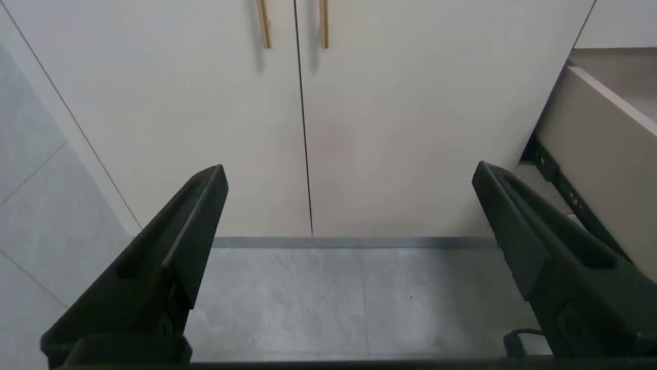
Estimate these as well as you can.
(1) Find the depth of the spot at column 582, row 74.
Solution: Roughly 20.4 in.
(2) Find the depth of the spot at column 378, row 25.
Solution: Roughly 19.0 in.
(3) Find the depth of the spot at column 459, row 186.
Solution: Roughly 28.0 in.
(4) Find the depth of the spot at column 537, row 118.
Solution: Roughly 23.3 in.
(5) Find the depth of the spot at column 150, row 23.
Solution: Roughly 18.7 in.
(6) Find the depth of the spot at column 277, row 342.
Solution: Roughly 29.8 in.
